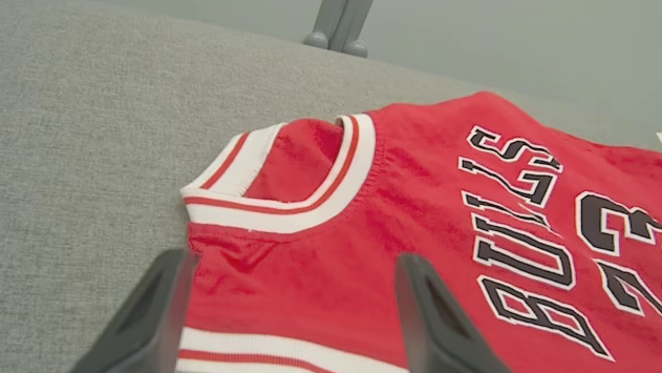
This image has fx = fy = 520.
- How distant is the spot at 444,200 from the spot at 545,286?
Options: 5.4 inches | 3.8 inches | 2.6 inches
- 2.6 inches
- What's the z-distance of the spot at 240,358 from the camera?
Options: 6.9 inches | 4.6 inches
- 6.9 inches
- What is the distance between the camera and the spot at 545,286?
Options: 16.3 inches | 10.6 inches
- 10.6 inches
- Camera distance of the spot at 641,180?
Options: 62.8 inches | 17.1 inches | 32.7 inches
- 17.1 inches
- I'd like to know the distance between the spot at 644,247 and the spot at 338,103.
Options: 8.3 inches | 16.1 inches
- 8.3 inches
